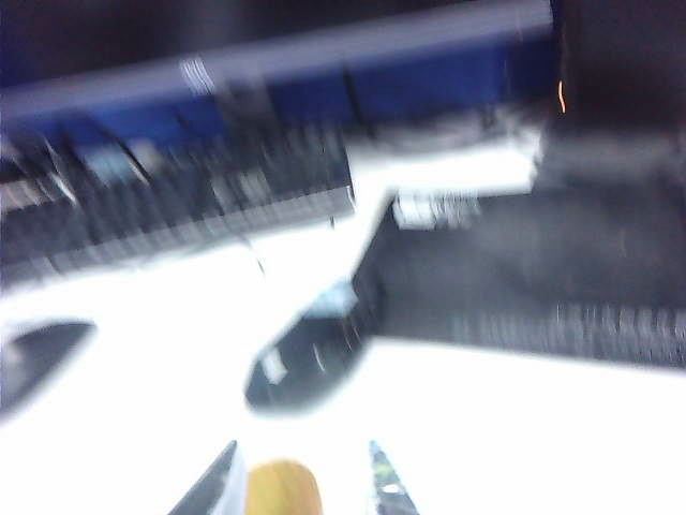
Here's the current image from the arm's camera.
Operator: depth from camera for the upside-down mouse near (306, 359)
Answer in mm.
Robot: about 301 mm
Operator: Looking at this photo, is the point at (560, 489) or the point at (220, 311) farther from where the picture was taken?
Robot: the point at (220, 311)
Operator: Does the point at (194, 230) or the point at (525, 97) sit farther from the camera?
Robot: the point at (525, 97)
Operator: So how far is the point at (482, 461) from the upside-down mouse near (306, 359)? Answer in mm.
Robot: about 115 mm
